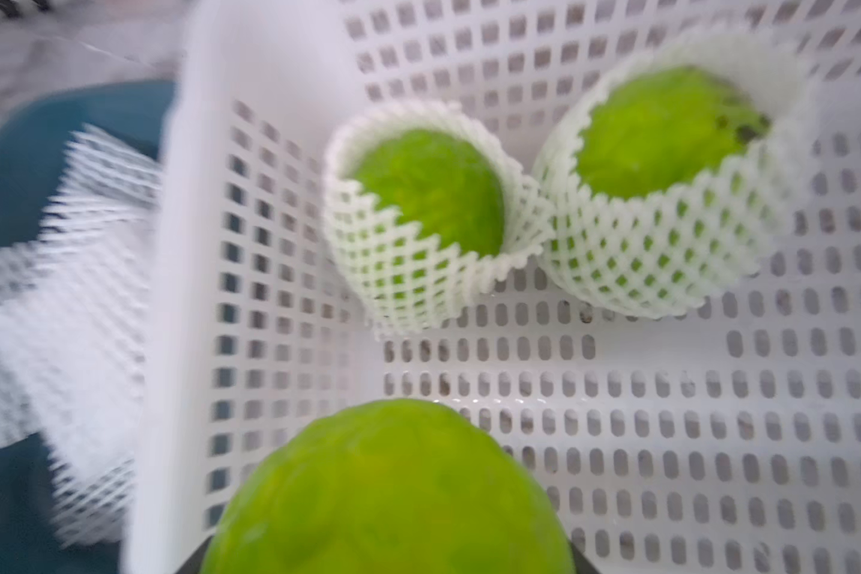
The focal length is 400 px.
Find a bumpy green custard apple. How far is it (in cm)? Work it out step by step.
Pixel: (427, 172)
Endpoints: (378, 145), (504, 230)
Apparent size = sqrt((504 - 378)^2 + (230 - 145)^2) = 152 px
Real size ≈ 5.4 cm
Distance from the camera = focal length * real size / apparent size = 400 * 5.4 / 152 = 14.2 cm
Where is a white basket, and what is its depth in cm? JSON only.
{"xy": [743, 442], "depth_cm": 16.5}
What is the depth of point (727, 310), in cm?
17.3
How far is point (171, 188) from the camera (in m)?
0.131
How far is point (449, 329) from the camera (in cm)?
20.1
